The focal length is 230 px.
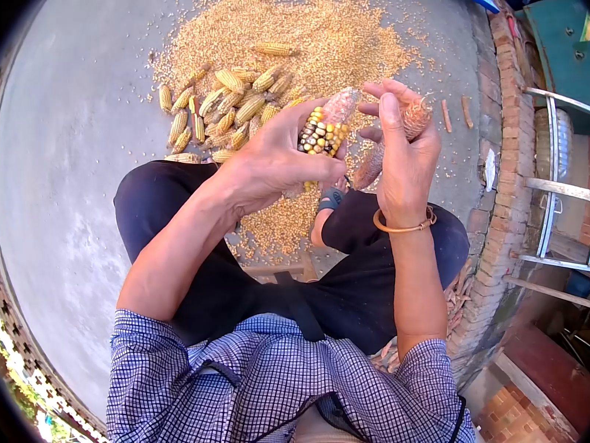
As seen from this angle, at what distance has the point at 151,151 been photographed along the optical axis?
24.88 inches

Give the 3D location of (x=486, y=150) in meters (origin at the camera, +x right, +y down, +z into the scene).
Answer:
(0.861, -0.322, 0.720)

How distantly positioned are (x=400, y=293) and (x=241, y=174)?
248 mm

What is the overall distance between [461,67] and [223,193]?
106.8cm

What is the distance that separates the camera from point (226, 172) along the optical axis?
0.176 meters

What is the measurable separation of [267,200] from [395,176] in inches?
4.65

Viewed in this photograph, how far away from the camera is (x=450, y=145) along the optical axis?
700 mm

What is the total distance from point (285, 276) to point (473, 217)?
35.34 inches

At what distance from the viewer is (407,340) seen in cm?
28.8

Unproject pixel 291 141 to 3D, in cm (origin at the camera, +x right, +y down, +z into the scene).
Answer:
(-0.4, -6.7, 18.4)

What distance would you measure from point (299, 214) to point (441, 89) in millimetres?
751

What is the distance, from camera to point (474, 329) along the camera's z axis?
0.853 metres

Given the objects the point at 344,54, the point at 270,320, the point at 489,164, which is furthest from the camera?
the point at 489,164

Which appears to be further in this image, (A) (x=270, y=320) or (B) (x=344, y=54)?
(B) (x=344, y=54)

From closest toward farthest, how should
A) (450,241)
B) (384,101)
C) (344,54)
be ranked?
(384,101), (450,241), (344,54)

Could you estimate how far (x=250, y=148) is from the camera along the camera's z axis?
0.176 metres

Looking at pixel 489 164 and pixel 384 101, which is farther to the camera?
pixel 489 164

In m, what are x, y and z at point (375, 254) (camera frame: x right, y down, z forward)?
(0.141, 0.057, 0.378)

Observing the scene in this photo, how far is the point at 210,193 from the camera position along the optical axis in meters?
0.186

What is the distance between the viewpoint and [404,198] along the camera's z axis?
0.183 m

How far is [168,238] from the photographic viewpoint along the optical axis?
7.92 inches

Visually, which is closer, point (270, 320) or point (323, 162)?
point (323, 162)

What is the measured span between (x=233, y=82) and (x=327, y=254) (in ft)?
2.053
